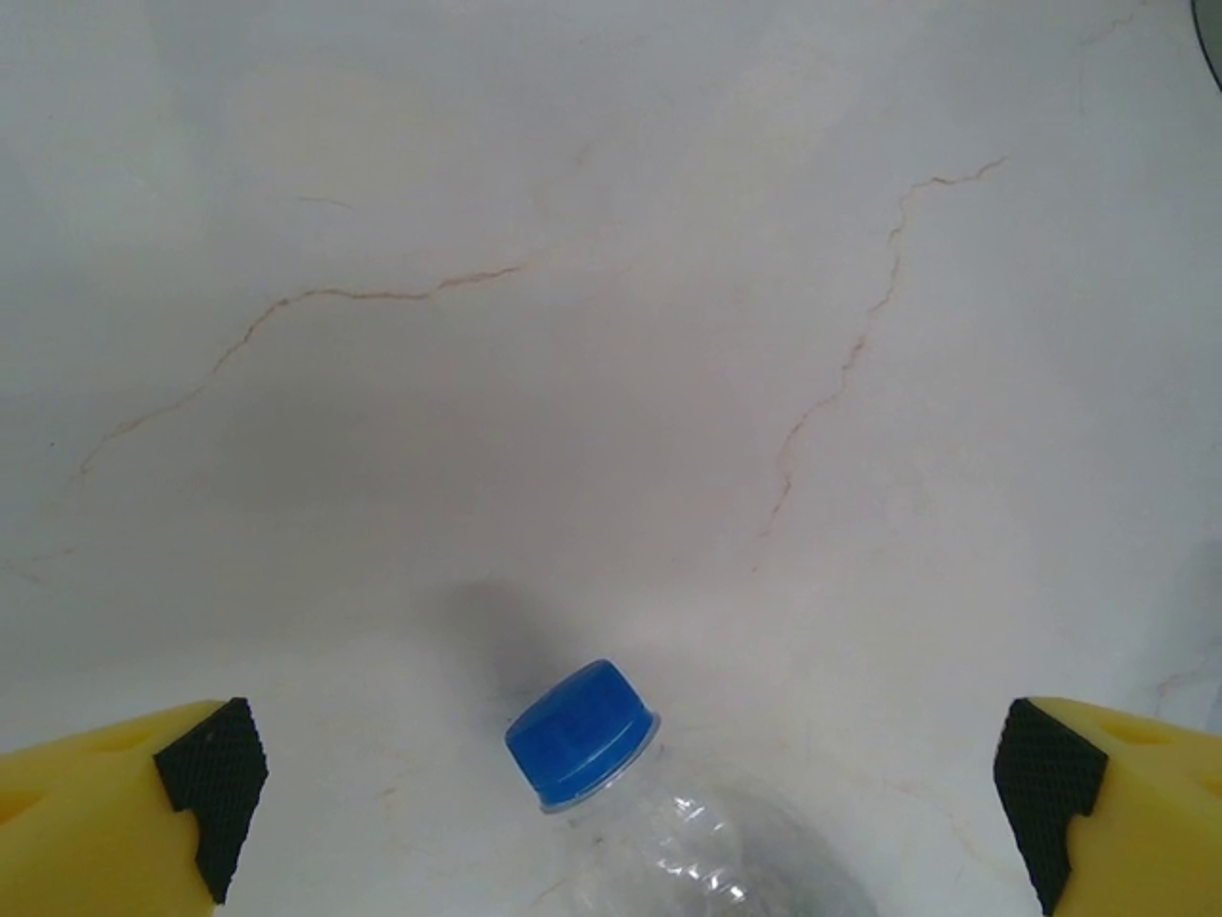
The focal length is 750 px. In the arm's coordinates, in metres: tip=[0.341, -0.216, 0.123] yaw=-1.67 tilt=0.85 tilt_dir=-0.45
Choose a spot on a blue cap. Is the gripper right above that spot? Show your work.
Blue cap: pixel (587, 726)
Going straight down, the gripper lands at: (473, 731)
Gap right in the image ≈ 0.016 m
Gap up in the image ≈ 0.002 m
Image right, in the arm's axes = (cos(yaw), sin(yaw)) = (cos(-1.67), sin(-1.67)) = (-0.099, -0.995)
Image up, in the arm's axes = (-sin(yaw), cos(yaw)) = (0.995, -0.099)
Move = gap right × image right + gap up × image up = 0.016 × (-0.099, -0.995) + 0.002 × (0.995, -0.099) = (0.000, -0.016) m
Target = tip + move = (0.341, -0.216) + (0.000, -0.016) = (0.341, -0.232) m
Distance to move = √(0.000² + (-0.016)²) = 0.016 m
Lined up (within 0.02 m)? 0.016 < 0.02, so yes
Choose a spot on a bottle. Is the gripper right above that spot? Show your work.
Bottle: pixel (669, 835)
Going straight down, the gripper lands at: (473, 731)
Gap right in the image ≈ 0.053 m
Gap up in the image ≈ -0.026 m
Image right, in the arm's axes = (cos(yaw), sin(yaw)) = (cos(-1.67), sin(-1.67)) = (-0.099, -0.995)
Image up, in the arm's axes = (-sin(yaw), cos(yaw)) = (0.995, -0.099)
Move = gap right × image right + gap up × image up = 0.053 × (-0.099, -0.995) + (-0.026) × (0.995, -0.099) = (-0.031, -0.050) m
Target = tip + move = (0.341, -0.216) + (-0.031, -0.050) = (0.310, -0.266) m
Distance to move = √((-0.031)² + (-0.050)²) = 0.059 m
Lined up (within 0.02 m)? 0.059 ≥ 0.02, so no
